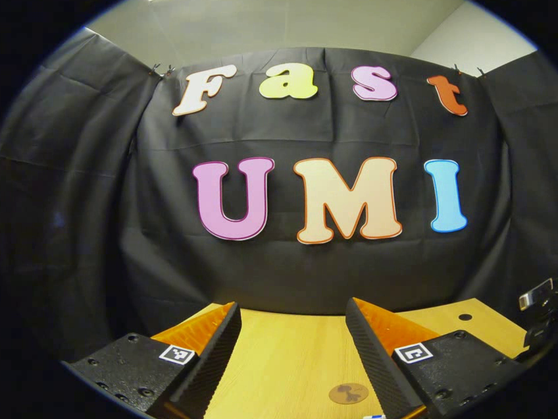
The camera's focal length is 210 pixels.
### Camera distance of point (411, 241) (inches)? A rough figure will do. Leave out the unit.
24

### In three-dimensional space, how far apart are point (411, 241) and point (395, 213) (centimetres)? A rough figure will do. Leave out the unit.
13

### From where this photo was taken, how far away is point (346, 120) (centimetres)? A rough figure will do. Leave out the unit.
64

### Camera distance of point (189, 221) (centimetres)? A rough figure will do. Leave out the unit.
71

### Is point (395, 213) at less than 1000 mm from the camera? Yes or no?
Yes.

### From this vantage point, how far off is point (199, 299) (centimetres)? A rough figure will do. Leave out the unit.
70

